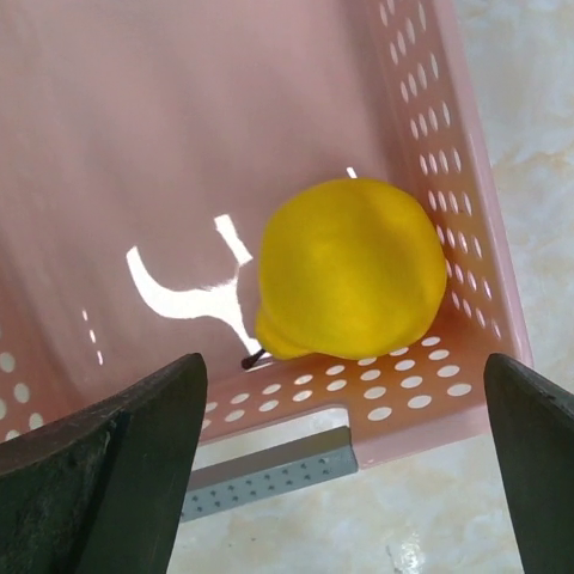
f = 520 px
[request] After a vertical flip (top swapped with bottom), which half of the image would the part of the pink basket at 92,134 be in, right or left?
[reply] left
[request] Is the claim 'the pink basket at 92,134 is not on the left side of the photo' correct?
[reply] no
